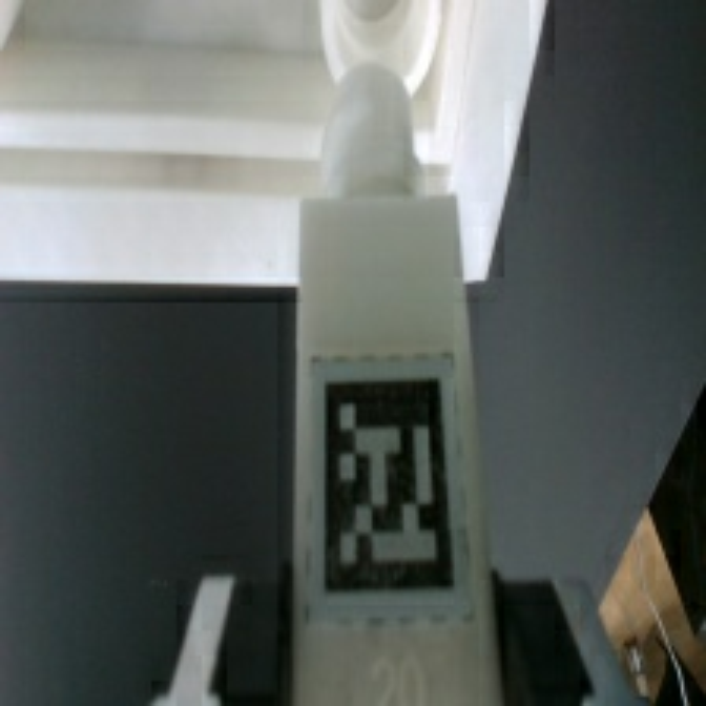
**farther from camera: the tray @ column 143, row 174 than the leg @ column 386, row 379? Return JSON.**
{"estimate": true}

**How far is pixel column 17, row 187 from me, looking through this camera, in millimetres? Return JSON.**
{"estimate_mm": 143}

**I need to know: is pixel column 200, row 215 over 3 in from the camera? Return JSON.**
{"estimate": true}

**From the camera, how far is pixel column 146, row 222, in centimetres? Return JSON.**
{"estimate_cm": 15.1}

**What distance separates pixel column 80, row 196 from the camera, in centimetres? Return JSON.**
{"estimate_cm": 14.6}

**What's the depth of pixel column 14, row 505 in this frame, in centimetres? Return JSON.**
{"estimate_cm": 23.6}

